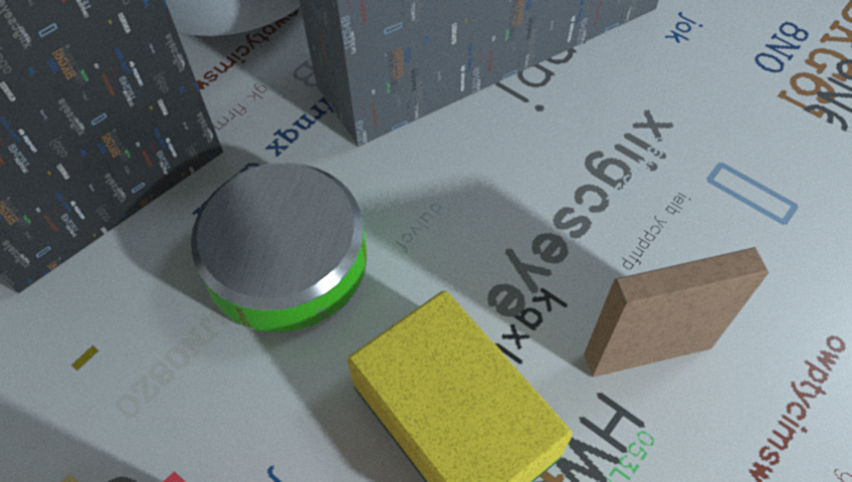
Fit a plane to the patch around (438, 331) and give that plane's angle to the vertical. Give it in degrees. 90
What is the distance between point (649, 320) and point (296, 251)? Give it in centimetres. 16.6
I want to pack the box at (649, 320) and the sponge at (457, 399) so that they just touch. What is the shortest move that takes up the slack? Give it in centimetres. 3.7
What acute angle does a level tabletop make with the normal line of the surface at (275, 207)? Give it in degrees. 90
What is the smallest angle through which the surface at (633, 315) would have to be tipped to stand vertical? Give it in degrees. 0
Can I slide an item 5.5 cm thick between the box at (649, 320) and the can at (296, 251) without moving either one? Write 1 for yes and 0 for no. 1
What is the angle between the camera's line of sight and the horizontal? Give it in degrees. 59
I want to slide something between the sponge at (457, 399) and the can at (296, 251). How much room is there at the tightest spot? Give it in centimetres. 3.5
